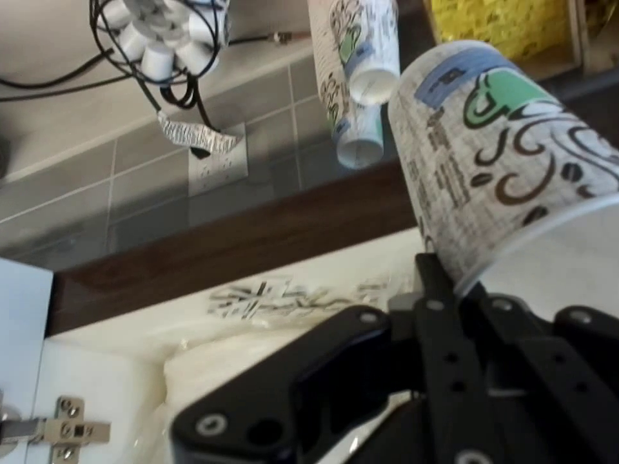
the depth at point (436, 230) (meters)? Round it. 0.16
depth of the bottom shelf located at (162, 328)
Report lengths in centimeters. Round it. 42
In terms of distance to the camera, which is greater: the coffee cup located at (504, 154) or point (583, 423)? coffee cup located at (504, 154)
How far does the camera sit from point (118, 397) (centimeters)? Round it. 46
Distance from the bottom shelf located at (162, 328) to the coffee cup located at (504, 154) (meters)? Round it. 0.35
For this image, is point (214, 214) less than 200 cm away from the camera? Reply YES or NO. YES
